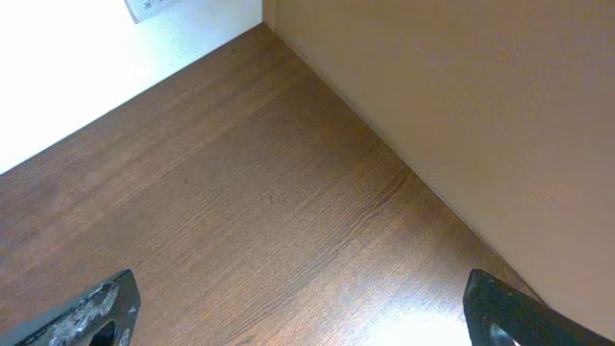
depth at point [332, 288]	0.466 m
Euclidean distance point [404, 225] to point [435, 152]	0.129 m
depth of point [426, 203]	0.534 m
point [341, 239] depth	0.493 m
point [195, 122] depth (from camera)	0.528 m
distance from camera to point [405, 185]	0.540 m
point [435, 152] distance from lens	0.486 m
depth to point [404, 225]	0.515 m
